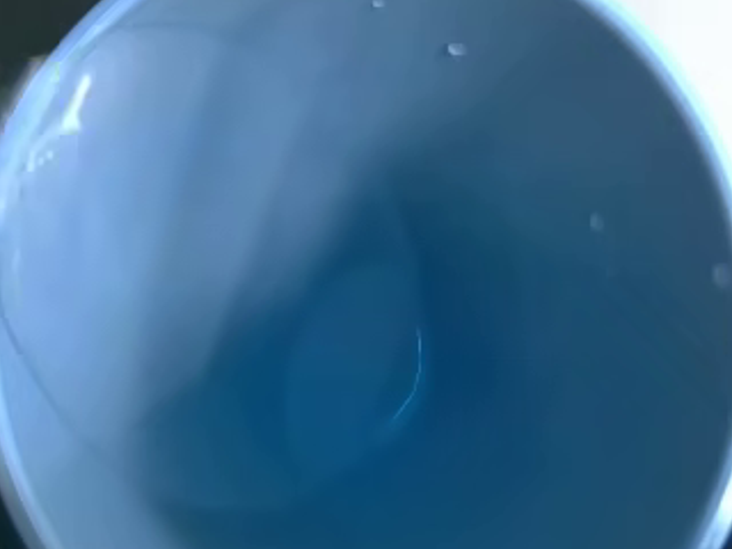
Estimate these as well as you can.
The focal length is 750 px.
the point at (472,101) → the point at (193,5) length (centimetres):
4.0
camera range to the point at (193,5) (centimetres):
7.8
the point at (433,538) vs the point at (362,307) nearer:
point at (433,538)
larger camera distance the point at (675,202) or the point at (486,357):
point at (486,357)
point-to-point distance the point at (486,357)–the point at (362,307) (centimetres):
2.2
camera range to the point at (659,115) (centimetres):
8.5
